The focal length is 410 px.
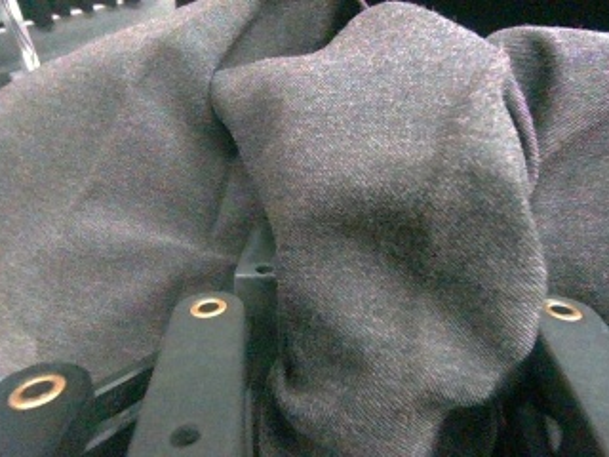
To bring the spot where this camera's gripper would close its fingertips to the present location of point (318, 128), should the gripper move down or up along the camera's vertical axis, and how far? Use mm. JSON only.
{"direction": "up", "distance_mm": 26}

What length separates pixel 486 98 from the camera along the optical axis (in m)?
0.067

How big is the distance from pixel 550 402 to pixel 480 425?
1.2 centimetres

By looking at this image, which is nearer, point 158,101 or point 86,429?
point 86,429

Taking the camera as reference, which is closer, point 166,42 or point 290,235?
point 290,235

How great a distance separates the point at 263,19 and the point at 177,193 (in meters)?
0.055

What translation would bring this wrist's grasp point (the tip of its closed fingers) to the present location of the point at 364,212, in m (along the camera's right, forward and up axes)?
(-0.005, -0.045, 0.010)

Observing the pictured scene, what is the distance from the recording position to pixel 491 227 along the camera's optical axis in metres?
0.061

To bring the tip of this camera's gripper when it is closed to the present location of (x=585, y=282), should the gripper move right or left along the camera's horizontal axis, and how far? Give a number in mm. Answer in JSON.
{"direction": "right", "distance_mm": 45}

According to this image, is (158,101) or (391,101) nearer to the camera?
(391,101)

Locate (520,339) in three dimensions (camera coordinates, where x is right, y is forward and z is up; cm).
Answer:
(3.3, 6.1, -1.7)

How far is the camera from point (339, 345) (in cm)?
6.8

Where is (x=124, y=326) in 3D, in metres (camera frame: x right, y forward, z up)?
(-0.043, 0.101, -0.024)

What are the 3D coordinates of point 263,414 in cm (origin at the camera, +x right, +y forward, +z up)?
(-0.7, 7.7, -3.4)

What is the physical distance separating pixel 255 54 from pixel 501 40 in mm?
64

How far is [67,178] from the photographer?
11.1 cm

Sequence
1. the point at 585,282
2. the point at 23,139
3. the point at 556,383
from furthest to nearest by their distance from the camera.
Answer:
the point at 23,139
the point at 585,282
the point at 556,383

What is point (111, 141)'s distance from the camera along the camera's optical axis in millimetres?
104

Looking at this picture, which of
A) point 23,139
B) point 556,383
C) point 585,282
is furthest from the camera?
point 23,139

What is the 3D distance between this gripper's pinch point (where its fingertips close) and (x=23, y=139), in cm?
9.7

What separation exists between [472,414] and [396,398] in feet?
0.045

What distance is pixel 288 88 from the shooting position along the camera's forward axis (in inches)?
3.20

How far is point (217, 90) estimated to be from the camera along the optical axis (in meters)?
0.098

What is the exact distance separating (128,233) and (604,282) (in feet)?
0.351

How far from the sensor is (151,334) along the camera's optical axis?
10.3 centimetres

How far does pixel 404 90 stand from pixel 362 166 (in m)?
0.018

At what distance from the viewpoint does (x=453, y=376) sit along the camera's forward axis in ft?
0.203
